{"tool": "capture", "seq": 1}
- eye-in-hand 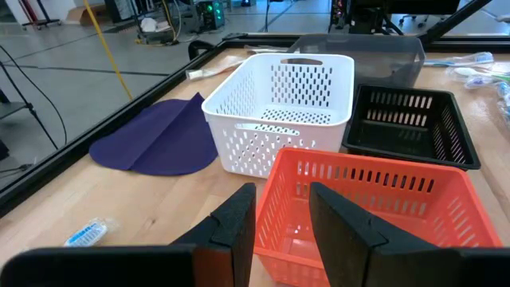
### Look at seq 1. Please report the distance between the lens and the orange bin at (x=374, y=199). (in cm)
23.7 cm

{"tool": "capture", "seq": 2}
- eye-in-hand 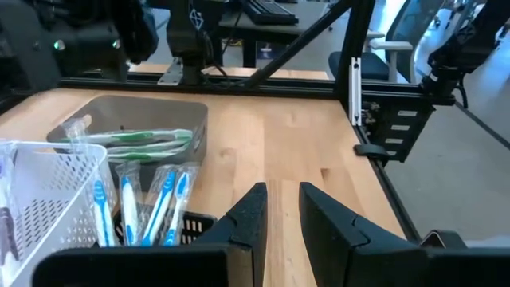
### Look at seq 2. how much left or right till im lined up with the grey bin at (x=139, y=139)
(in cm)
Left: 19.7 cm

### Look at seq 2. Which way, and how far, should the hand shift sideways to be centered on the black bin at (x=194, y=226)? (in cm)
Left: 8.2 cm

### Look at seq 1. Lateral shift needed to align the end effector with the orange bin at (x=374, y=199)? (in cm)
Right: 9.8 cm

